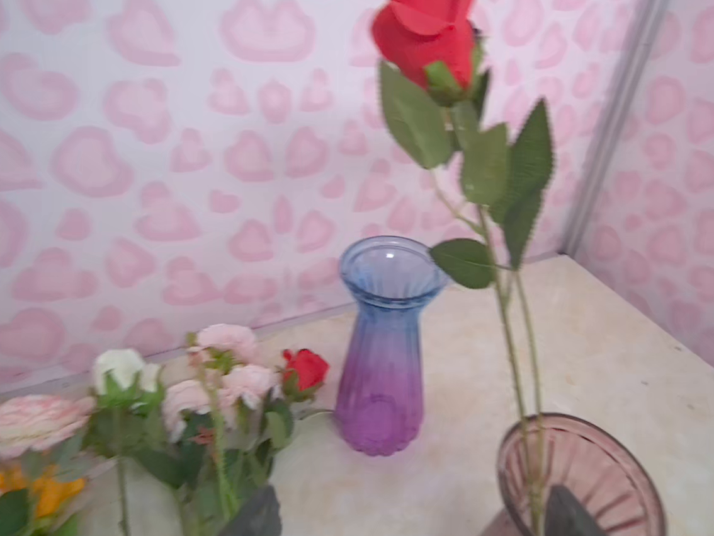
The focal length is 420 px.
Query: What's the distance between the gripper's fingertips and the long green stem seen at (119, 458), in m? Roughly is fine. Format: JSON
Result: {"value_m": 0.44}
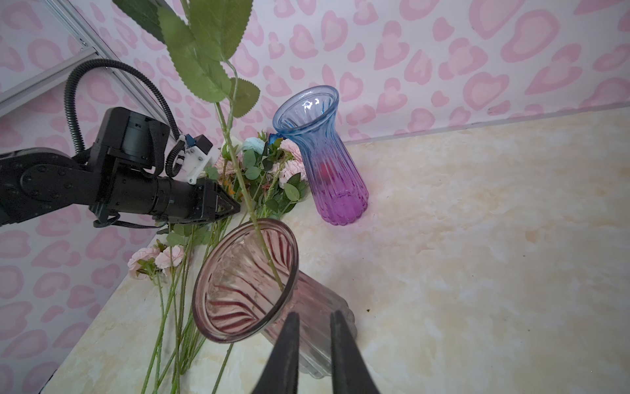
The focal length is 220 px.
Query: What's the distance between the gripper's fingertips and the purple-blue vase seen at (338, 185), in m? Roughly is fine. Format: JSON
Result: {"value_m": 0.28}
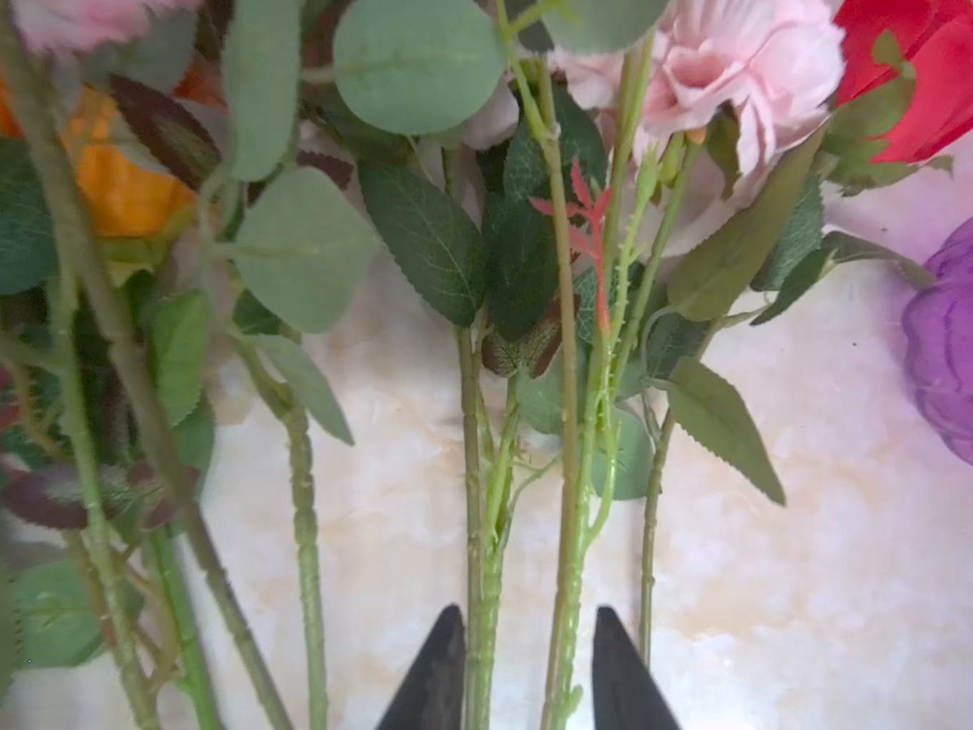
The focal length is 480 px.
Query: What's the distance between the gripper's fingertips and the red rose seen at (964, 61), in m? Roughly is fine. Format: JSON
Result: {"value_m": 0.21}
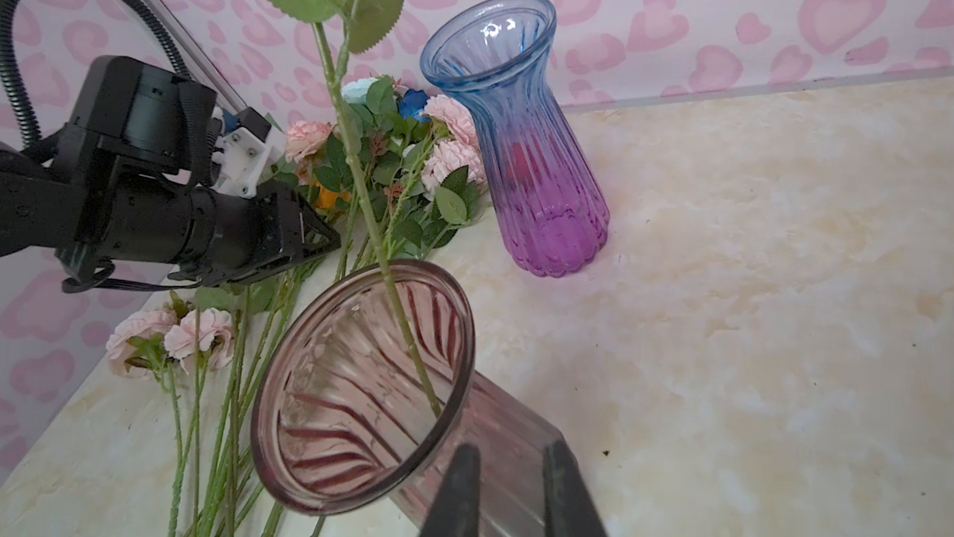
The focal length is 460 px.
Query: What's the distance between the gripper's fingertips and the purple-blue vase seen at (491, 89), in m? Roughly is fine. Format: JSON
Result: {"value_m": 0.23}
